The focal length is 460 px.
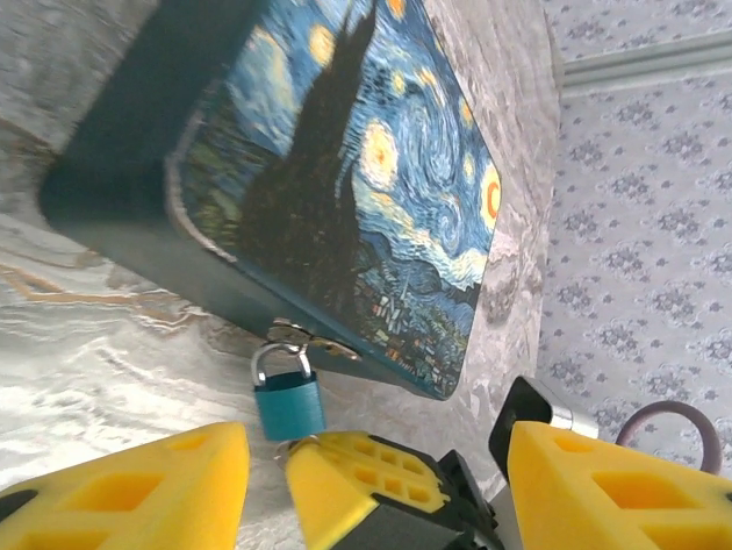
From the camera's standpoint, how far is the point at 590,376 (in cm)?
64.4

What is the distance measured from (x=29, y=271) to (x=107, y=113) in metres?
0.054

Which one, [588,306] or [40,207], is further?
[588,306]

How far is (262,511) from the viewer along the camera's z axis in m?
0.226

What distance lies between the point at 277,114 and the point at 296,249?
3.6 cm

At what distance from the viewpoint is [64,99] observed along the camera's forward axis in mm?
142

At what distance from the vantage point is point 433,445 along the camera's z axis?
1.297 ft

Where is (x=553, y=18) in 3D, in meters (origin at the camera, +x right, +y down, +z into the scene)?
(0.260, -0.356, 0.628)

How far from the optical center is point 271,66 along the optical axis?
0.114 metres

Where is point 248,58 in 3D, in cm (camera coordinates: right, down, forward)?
(-2.8, -5.1, 10.8)

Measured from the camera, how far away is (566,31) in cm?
64.9

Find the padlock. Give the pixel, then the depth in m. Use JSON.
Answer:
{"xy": [288, 402], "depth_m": 0.171}

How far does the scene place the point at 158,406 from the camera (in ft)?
0.577

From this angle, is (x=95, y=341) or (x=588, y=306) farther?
(x=588, y=306)

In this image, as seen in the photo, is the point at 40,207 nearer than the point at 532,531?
No

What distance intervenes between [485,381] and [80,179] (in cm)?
44.9

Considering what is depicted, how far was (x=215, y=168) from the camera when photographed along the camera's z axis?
0.102 m
